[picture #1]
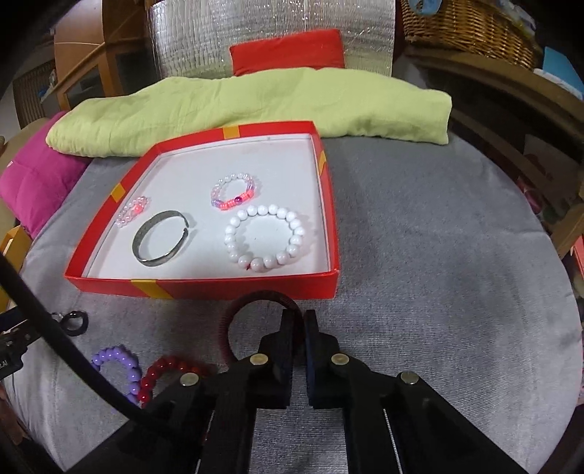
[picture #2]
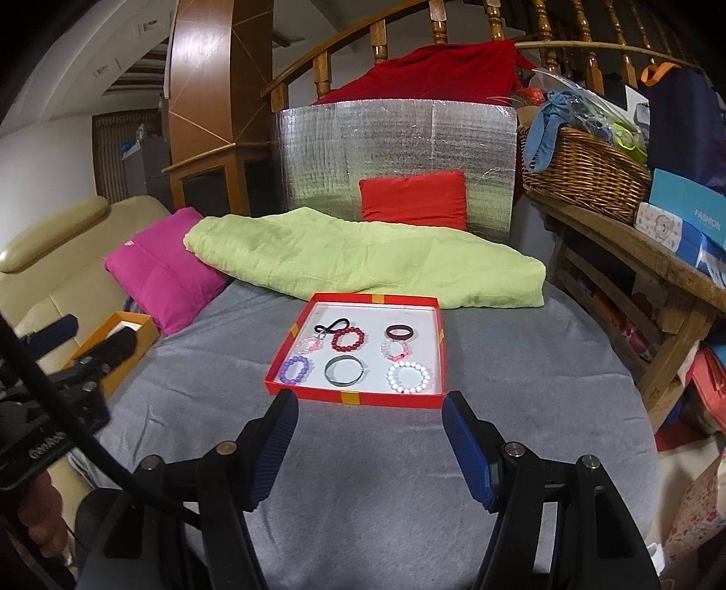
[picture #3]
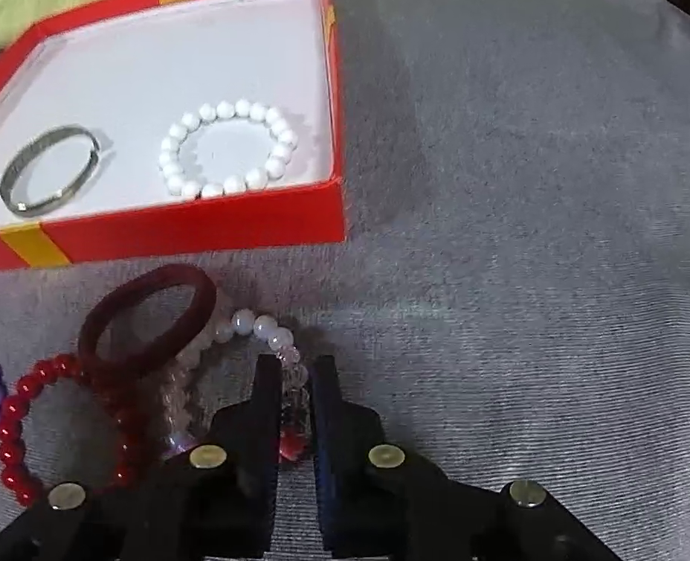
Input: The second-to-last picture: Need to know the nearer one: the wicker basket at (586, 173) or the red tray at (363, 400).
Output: the red tray
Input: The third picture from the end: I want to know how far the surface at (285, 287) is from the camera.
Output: roughly 13.2cm
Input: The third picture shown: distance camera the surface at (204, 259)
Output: roughly 16.8cm
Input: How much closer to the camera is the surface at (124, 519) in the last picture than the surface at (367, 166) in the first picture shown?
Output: 19.6cm
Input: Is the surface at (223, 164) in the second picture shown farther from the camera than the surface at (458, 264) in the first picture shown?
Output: yes
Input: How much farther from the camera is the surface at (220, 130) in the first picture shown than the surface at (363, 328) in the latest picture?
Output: 13.9cm
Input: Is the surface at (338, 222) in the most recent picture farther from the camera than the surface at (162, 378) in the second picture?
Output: no
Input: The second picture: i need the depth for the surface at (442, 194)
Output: roughly 93.8cm
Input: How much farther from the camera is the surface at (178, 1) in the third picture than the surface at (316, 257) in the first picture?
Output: 14.2cm
